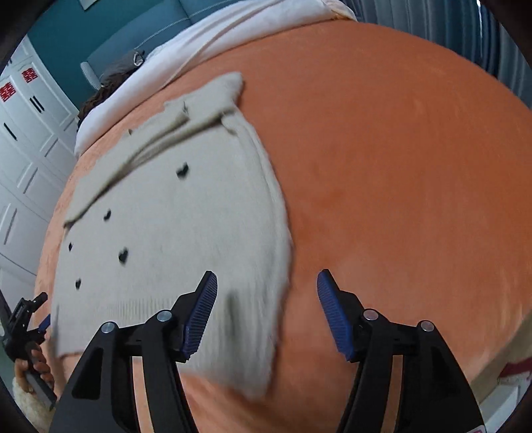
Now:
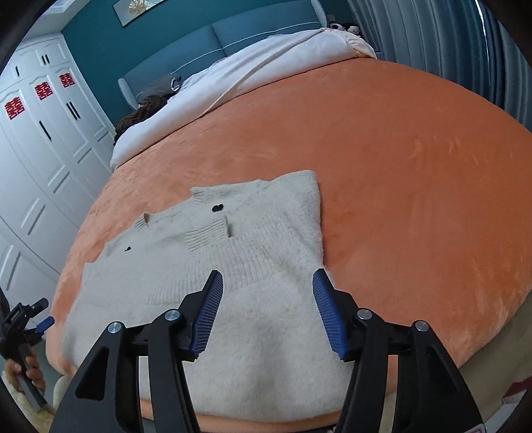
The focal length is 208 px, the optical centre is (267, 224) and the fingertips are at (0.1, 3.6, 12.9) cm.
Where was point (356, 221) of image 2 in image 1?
[349, 204]
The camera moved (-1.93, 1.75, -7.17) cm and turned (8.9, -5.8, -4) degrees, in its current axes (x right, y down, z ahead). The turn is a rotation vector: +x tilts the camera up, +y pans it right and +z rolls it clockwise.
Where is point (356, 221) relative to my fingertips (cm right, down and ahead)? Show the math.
Same point in image 1: (349, 204)
Lens distortion: small
Without the rotation = (349, 204) rotated by (-8.9, 5.8, 4) degrees = (374, 243)
Disparity in y = 243 - 221 = 22 px
Pixels from centre = 243 - 224 = 19 px
Depth = (focal length × move down - pixels from centre × move ahead) / disparity = (208 × 1.75 - 19 × (-7.17)) / 22 = (364 - (-136.23)) / 22 = 500.23 / 22 = 22.7 cm
Right of the camera ≈ 10.4 cm
Down from the camera ≈ -0.3 cm
From the fingertips = (right, down, depth) - fingertips = (10.4, -0.3, 22.7) - (0.1, 3.6, 12.9) = (10.3, -3.9, 9.8) cm
If I closed now, would that point be between the fingertips? no
